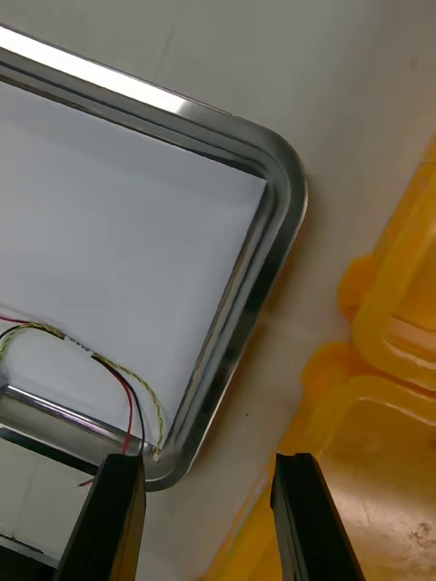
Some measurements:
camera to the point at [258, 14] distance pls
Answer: 205mm
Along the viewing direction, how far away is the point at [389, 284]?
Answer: 168mm
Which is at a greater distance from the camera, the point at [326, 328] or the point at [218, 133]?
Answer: The point at [326, 328]
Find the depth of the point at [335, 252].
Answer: 233mm
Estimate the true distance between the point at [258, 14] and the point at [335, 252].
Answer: 149mm
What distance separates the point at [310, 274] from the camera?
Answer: 238mm
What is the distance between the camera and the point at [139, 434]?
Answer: 277mm
